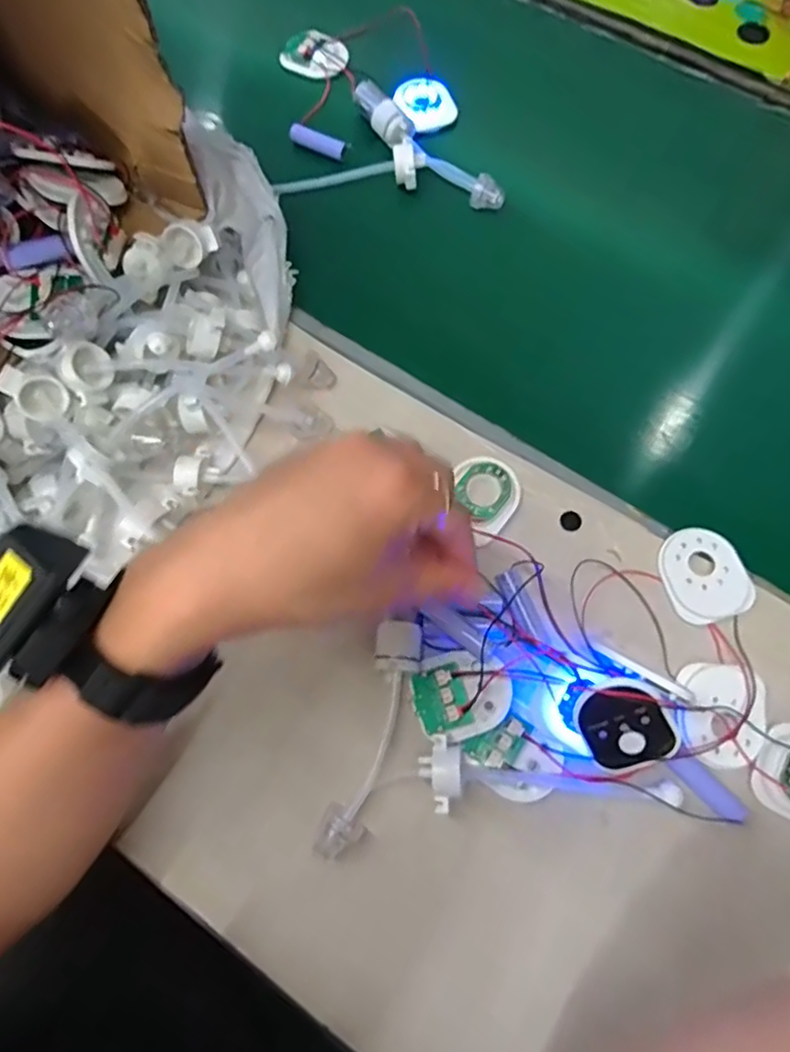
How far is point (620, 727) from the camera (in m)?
0.32
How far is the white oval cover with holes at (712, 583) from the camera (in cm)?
36.5
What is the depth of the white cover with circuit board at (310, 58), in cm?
53.8
